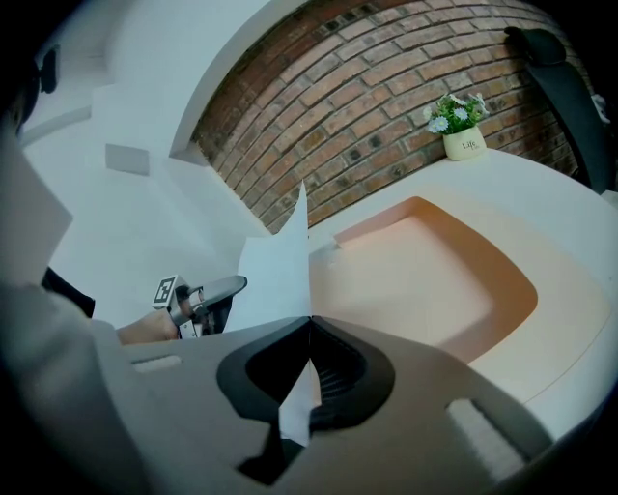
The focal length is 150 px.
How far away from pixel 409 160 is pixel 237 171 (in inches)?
25.89

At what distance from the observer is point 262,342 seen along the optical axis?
0.211 feet

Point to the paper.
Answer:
(280, 270)

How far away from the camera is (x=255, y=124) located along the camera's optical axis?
0.419 metres

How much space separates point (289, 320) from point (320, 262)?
0.886 ft

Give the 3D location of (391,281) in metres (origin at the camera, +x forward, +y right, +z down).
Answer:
(0.197, 0.116, 0.054)

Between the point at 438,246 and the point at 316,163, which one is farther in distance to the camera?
the point at 316,163

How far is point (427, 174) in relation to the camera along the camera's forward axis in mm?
337

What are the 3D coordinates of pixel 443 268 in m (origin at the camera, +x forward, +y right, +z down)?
(0.153, 0.172, 0.030)

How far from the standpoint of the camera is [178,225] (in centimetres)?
50.3

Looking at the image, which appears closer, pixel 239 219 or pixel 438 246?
pixel 438 246

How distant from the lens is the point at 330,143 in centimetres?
41.6

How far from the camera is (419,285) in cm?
16.3

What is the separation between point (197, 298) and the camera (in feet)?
0.647

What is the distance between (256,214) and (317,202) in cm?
30.3

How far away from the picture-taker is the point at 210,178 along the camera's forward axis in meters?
0.545

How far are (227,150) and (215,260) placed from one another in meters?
0.461

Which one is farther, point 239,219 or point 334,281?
point 239,219
